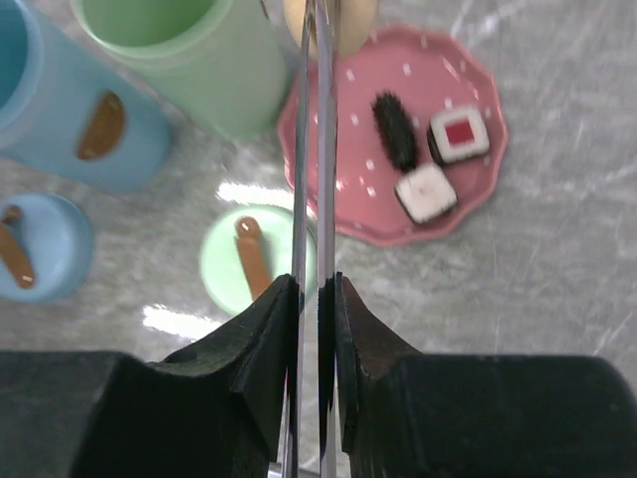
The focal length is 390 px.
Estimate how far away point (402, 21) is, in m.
0.371
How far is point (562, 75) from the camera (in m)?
0.351
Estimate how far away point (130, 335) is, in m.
0.375
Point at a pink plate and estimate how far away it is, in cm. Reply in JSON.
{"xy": [425, 67], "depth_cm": 35.5}
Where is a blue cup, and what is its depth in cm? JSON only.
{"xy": [76, 123], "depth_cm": 27.5}
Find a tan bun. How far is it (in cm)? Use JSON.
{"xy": [354, 20], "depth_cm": 18.2}
